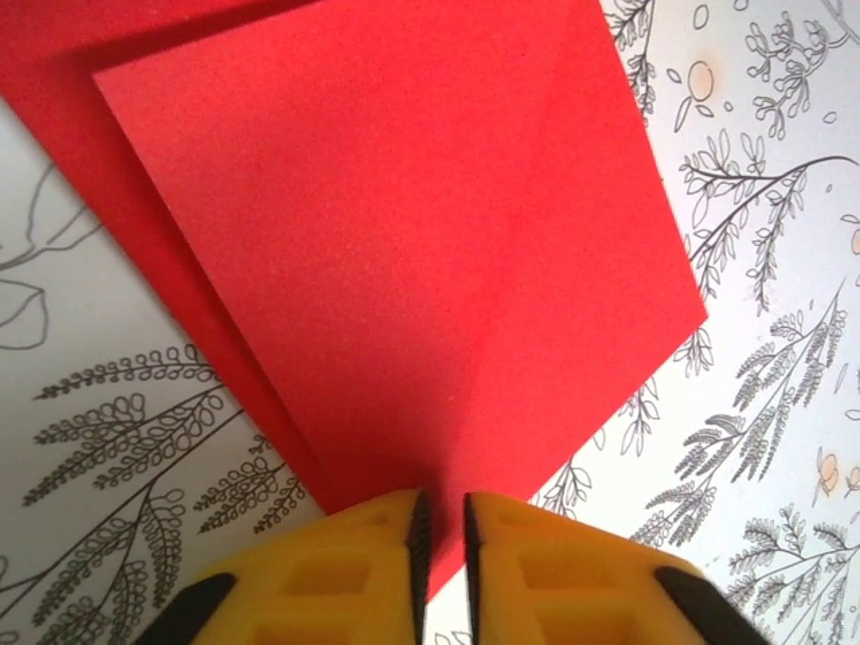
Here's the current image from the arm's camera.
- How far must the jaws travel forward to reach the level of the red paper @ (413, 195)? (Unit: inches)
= 0.7
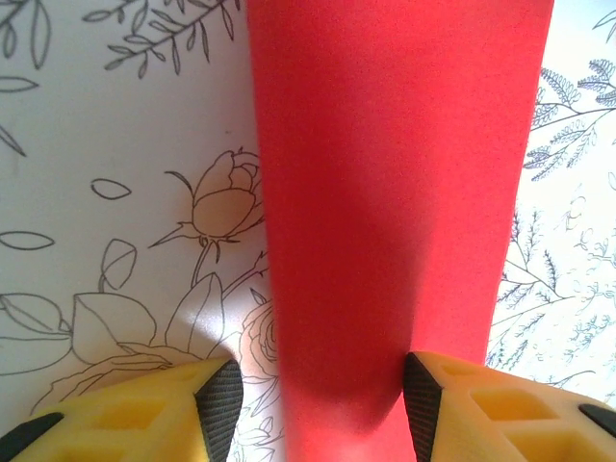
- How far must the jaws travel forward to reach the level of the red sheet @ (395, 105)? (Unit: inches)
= 0.4
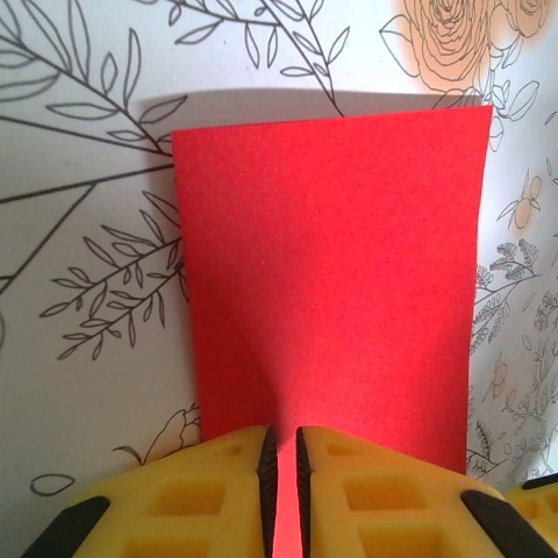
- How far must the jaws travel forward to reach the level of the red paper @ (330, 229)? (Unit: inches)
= 0.6
